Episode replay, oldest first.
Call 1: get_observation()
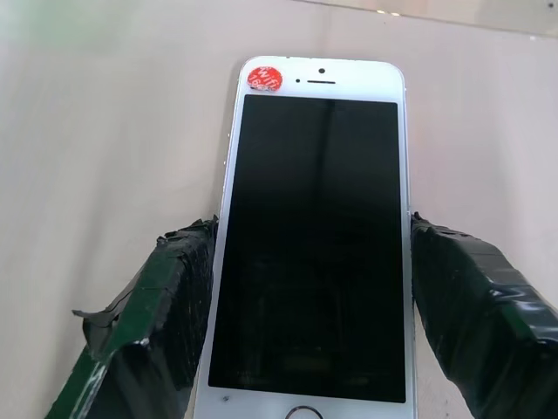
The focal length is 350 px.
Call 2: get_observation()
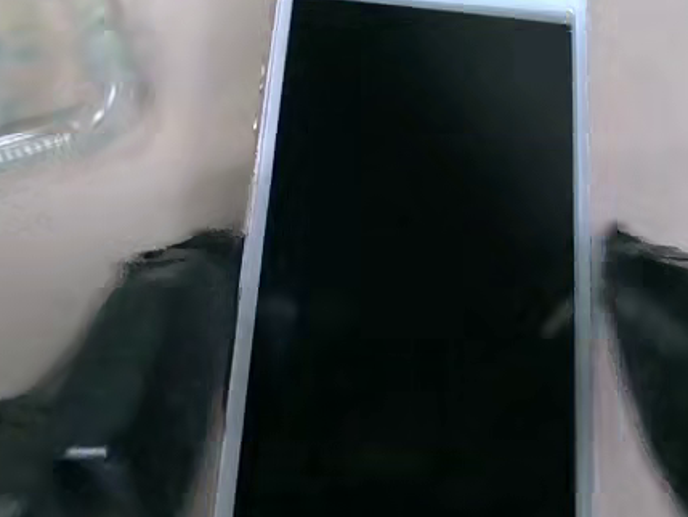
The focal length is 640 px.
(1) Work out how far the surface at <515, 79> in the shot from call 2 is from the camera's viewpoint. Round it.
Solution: ~0.10 metres
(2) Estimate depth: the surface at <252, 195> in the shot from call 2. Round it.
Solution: ~0.10 metres
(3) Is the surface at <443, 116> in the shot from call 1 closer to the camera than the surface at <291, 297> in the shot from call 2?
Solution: Nope
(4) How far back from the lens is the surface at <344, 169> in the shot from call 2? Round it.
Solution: ~0.10 metres
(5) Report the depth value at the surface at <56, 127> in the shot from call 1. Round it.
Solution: ~0.12 metres
